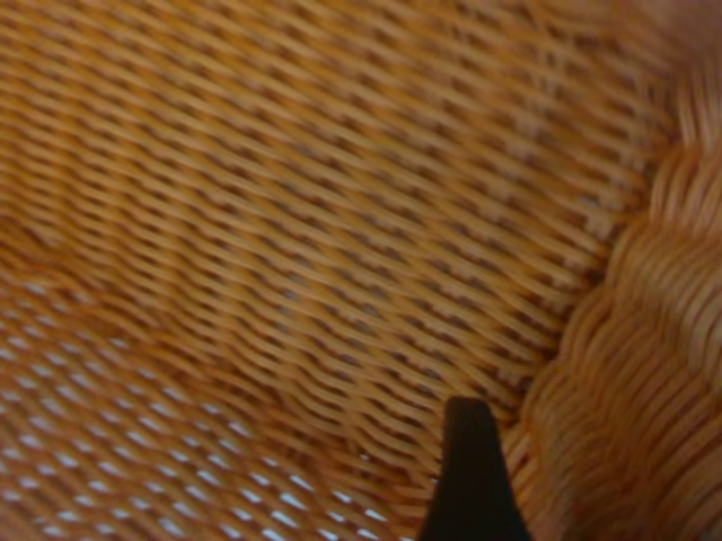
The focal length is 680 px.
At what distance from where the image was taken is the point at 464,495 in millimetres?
91

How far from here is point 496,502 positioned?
90mm

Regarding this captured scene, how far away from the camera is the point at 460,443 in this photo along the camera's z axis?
4.14 inches

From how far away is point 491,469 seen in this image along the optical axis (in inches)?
3.85

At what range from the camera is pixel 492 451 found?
0.103 m

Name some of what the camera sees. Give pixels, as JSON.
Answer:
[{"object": "woven wall", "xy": [282, 225]}]
